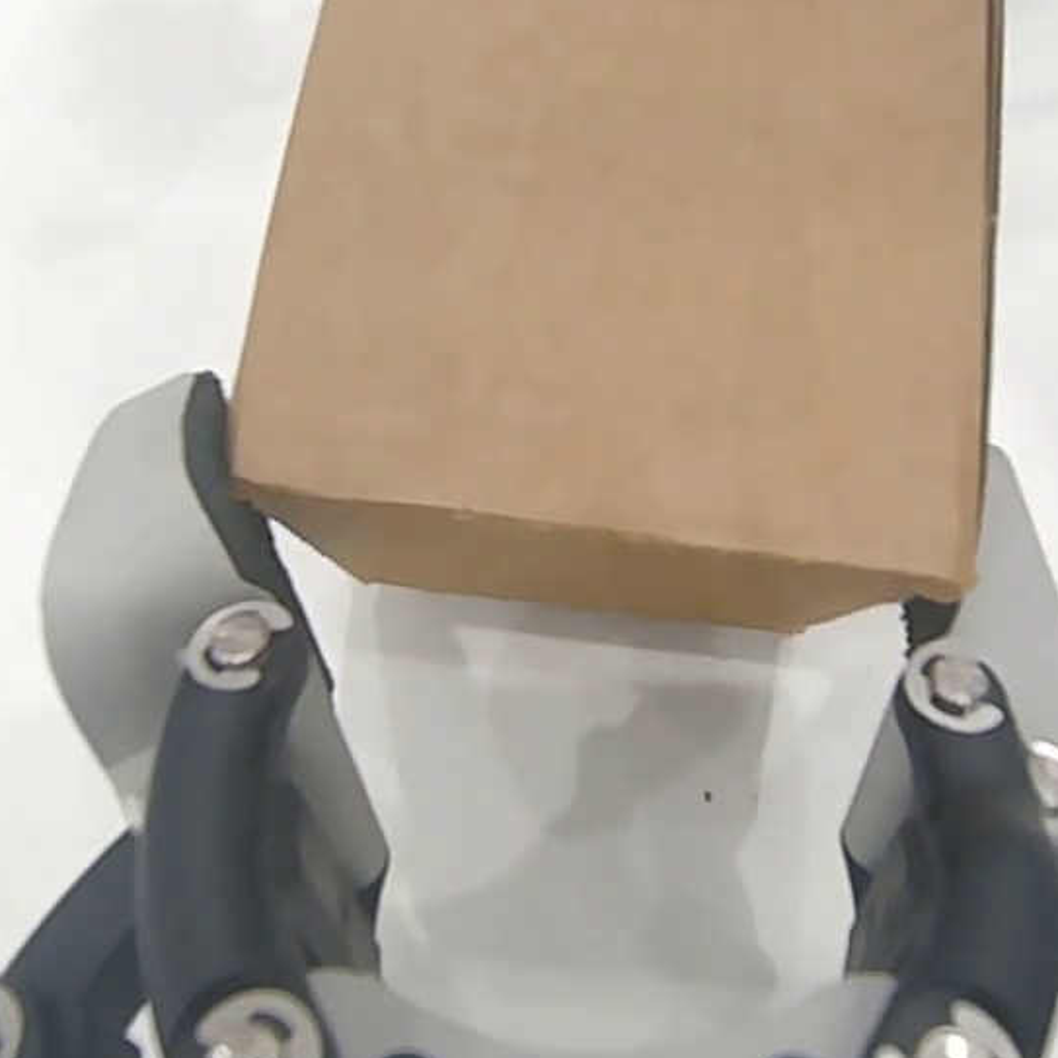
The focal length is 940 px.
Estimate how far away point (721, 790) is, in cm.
16.0
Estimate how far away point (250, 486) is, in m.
0.095
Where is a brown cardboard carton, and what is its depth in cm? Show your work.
Position in the image: (626, 283)
Edges: (300, 102), (994, 187)
Apparent span = sqrt((994 - 300)^2 + (187 - 102)^2) = 699 px
Physical span ≈ 8.2 cm
Depth = focal length * physical span / apparent span = 940 * 8.2 / 699 = 11.0 cm
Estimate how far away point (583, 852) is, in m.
0.156
